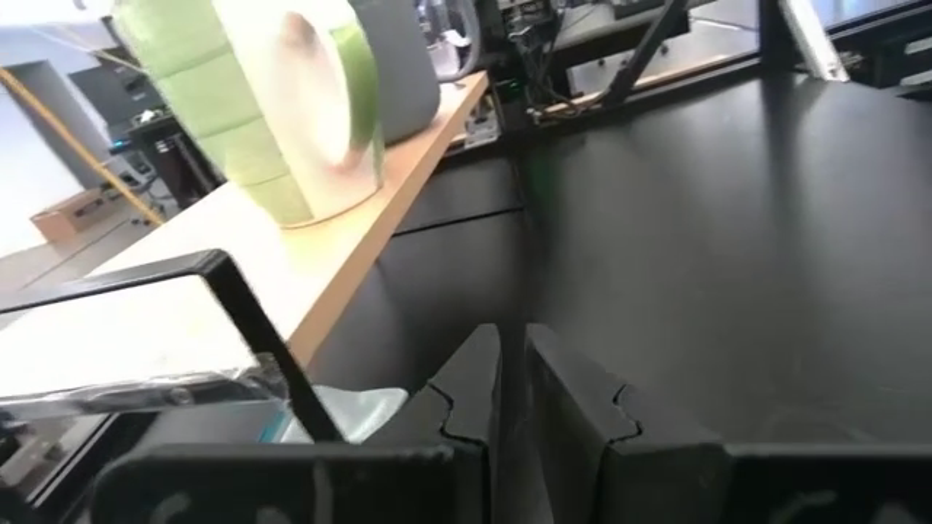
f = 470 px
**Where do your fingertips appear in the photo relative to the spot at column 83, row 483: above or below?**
above

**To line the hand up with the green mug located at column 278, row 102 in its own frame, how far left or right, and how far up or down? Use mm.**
79 to the left, 53 up

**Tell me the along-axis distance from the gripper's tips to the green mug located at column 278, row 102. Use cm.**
8.1

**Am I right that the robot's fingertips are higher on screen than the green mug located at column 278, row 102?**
no

